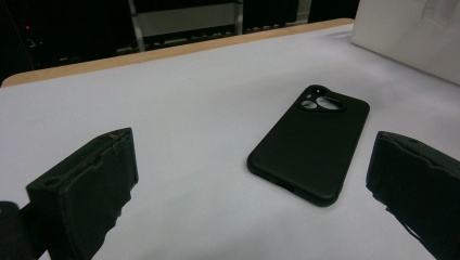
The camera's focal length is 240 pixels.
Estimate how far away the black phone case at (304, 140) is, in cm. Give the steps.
Physical size ≈ 7.4 cm
Edge pixels: (273, 129), (351, 157)
Size in pixels = √((351 - 273)² + (157 - 129)²) = 83 px
Depth = focal length × physical size / size in pixels = 240 × 7.4 / 83 = 21.4 cm
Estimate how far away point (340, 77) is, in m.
0.34
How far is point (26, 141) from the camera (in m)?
0.23
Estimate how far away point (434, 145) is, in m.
0.23
